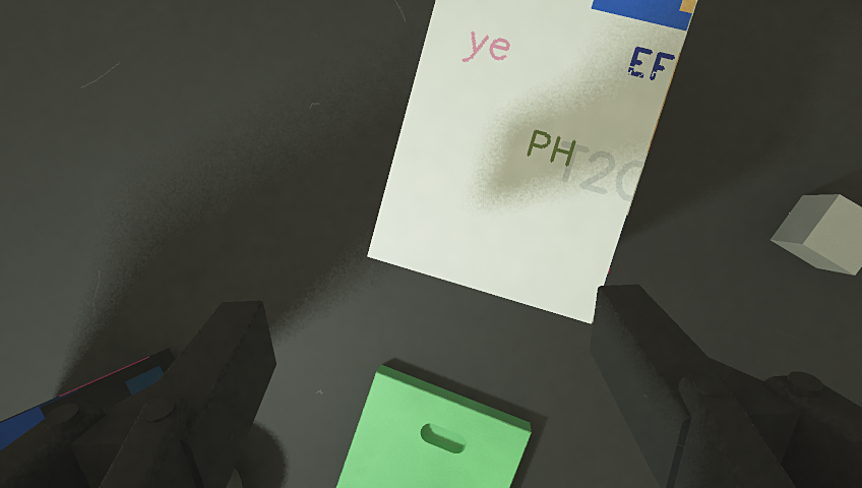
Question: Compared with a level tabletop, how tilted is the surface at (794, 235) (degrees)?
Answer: 90°

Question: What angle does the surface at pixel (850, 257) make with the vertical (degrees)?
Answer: 90°

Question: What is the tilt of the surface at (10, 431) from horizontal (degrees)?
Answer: 90°

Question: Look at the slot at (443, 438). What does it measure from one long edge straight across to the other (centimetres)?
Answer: 1.2 cm

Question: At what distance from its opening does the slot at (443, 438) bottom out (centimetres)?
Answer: 0.7 cm

